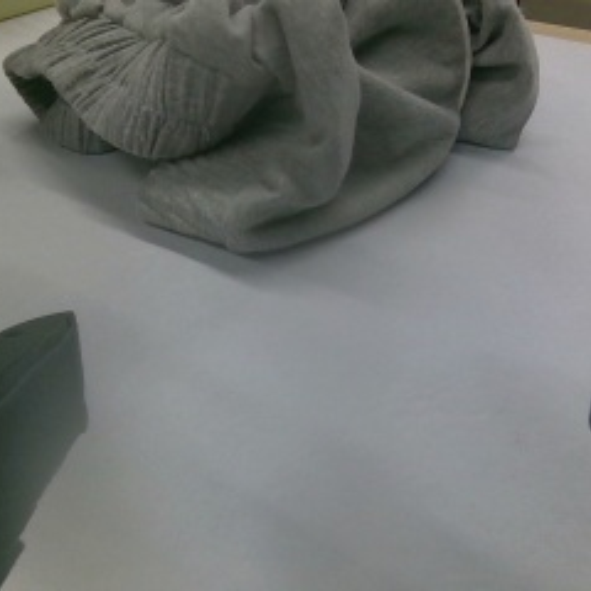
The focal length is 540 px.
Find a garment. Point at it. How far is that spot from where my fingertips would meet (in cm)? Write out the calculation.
Where the fingertips would meet: at (329, 326), depth ~ 11.2 cm
Garment: at (296, 87), depth ~ 16.8 cm
Forward = object depth - fingertip depth = 16.8 - 11.2 = 5.6 cm
Right of the fingertips ~ -0.6 cm
Down from the fingertips ~ -7.2 cm
Total distance = sqrt(forward**2 + right**2 + down**2) = sqrt(5.6**2 + (-0.6)**2 + (-7.2)**2) = 9.1 cm
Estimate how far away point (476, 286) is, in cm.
18.7
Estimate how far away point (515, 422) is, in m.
0.148
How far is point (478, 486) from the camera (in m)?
0.135
